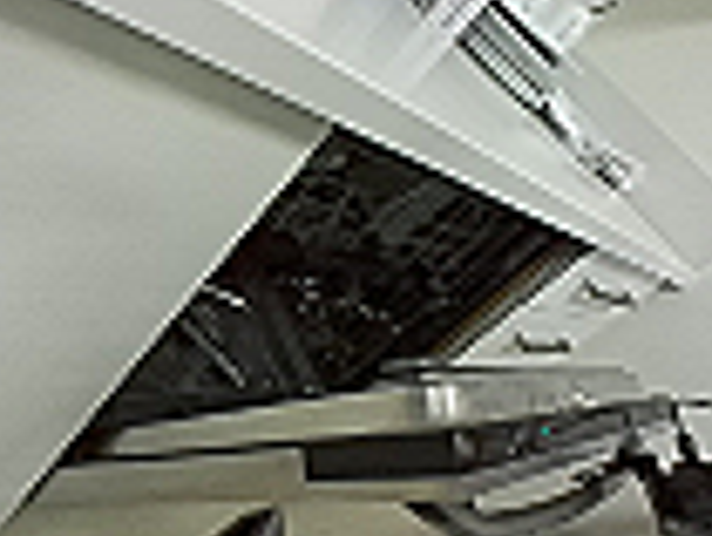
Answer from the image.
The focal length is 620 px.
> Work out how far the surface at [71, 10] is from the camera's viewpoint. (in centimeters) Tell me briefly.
The estimated depth of the surface at [71, 10] from the camera is 30.8 centimeters.
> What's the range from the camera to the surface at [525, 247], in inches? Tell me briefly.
Measured from the camera, the surface at [525, 247] is 39.3 inches away.
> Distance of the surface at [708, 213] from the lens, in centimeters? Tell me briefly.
Along the camera's viewing axis, the surface at [708, 213] is 129.7 centimeters out.
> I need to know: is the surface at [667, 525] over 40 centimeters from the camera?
yes
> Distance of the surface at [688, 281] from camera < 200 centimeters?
yes
